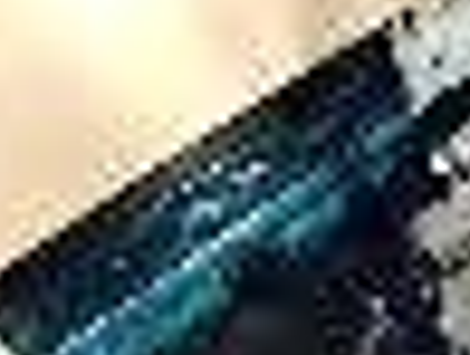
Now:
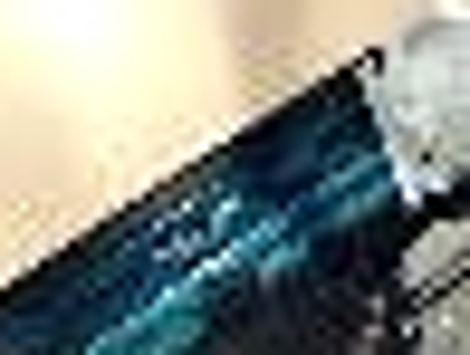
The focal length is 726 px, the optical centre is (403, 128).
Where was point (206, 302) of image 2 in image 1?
[229, 268]
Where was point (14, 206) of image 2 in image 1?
[28, 175]
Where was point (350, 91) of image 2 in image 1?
[378, 52]
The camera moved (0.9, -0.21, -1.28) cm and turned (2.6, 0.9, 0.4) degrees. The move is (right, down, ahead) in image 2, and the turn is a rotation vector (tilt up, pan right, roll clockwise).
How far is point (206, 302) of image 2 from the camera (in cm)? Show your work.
Same point in image 1: (229, 268)
Lens distortion: too large to triangulate
Depth: about 49.4 cm
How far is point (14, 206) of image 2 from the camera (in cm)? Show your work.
Same point in image 1: (28, 175)
Lens distortion: too large to triangulate
Depth: about 35.1 cm
